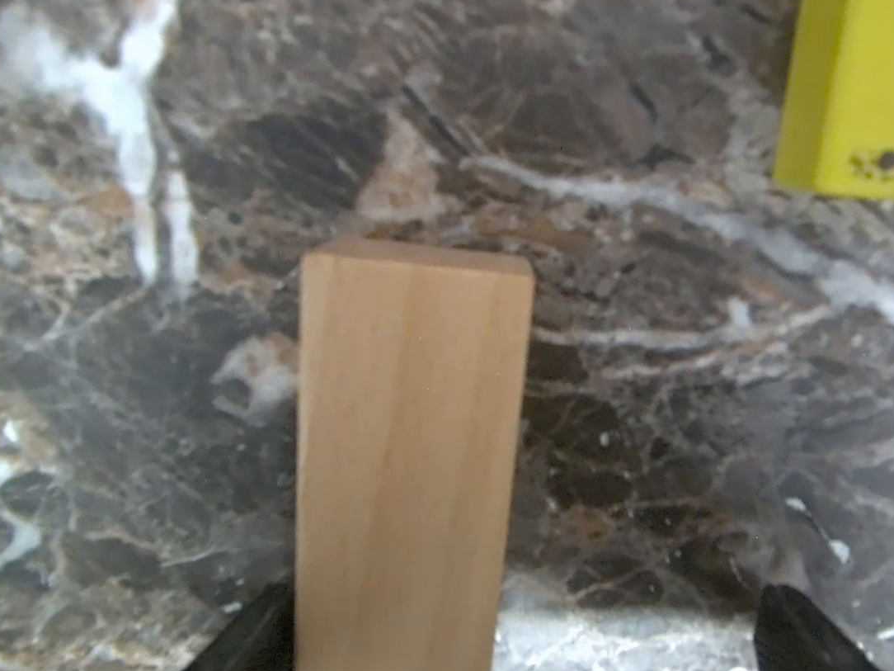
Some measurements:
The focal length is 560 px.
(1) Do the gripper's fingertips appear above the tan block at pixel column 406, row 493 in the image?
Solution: No.
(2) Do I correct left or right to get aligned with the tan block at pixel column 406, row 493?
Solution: Left for the tan block at pixel column 406, row 493.
